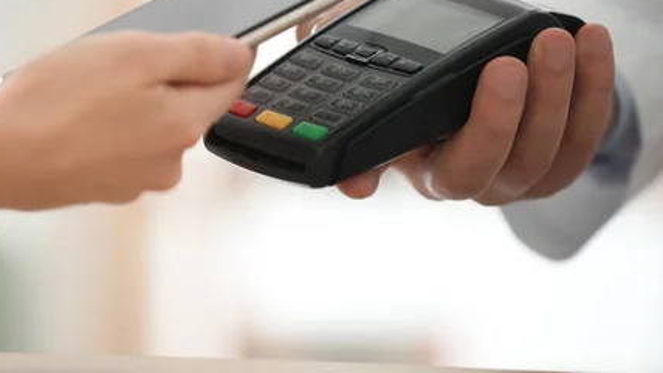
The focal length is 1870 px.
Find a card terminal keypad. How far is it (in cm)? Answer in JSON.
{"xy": [322, 87], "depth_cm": 72.8}
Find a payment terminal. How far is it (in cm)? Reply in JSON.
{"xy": [375, 82], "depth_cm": 71.9}
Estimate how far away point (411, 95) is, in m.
0.707
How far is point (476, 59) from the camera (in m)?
0.728
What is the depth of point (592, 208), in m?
0.942
